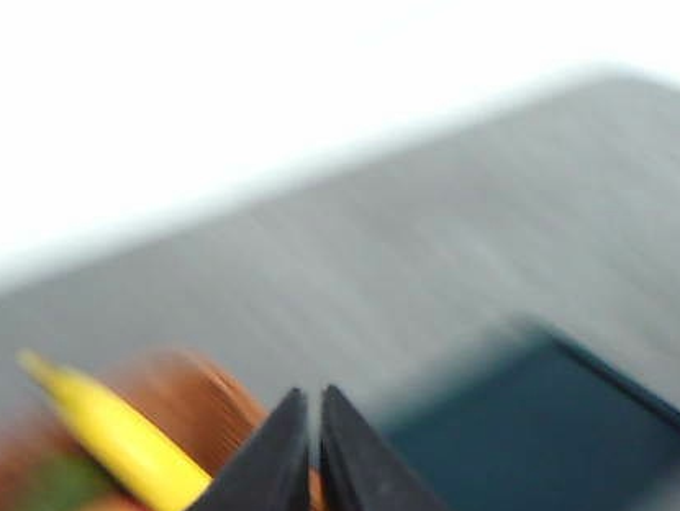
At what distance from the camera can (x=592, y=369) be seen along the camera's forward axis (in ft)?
1.962

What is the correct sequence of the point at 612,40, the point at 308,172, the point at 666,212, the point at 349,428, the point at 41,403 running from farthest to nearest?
the point at 612,40 → the point at 308,172 → the point at 666,212 → the point at 41,403 → the point at 349,428

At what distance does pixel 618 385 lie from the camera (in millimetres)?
583

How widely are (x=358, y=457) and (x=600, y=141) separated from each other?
0.909 m

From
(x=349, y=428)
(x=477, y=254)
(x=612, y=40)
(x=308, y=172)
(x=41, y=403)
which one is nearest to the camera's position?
(x=349, y=428)

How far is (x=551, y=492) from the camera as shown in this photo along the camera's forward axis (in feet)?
1.650

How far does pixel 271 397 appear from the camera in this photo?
1.869ft

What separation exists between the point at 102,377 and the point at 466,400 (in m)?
0.282

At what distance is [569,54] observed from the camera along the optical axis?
3.434 feet

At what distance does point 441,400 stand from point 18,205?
0.432 meters

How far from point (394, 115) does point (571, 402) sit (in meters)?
0.467

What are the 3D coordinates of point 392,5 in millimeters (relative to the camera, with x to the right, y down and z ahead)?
(60, -285, 841)

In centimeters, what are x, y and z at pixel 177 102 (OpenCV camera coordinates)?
(-16.4, -15.5, 74.4)

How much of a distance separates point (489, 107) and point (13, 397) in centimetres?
70.4

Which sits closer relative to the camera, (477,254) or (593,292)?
(593,292)

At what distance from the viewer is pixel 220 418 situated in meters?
0.485

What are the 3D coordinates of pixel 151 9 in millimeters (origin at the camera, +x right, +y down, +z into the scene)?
(-175, -229, 680)

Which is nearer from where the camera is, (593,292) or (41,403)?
(41,403)

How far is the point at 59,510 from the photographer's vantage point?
15.98 inches

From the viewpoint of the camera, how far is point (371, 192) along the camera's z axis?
0.826 m

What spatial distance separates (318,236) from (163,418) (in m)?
0.294

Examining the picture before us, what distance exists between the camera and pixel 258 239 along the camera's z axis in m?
0.746
